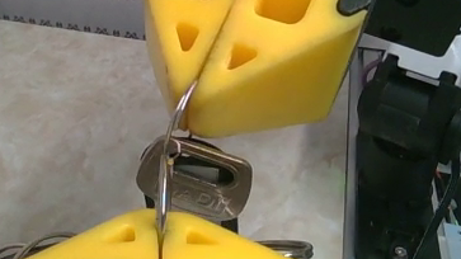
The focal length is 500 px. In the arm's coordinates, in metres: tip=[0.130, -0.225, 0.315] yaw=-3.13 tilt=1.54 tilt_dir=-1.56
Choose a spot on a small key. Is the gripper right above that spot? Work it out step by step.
Small key: at (203, 185)
Spot straight below the gripper: below the image
Error right in the image: about 0.009 m
Error up in the image: about 0.018 m
Image right, in the arm's axes = (cos(yaw), sin(yaw)) = (cos(-3.13), sin(-3.13)) = (-1.000, -0.012)
Image up, in the arm's axes = (-sin(yaw), cos(yaw)) = (0.012, -1.000)
Move = error right * image right + error up * image up = 0.009 * (-1.000, -0.012) + 0.018 * (0.012, -1.000) = (-0.009, -0.018) m
New position = tip + move = (0.130, -0.225) + (-0.009, -0.018) = (0.121, -0.243) m
Length of the move = sqrt((-0.009)^2 + (-0.018)^2) = 0.02012 m
Lined up (within 0.02 m)? 0.02012 >= 0.02, so no
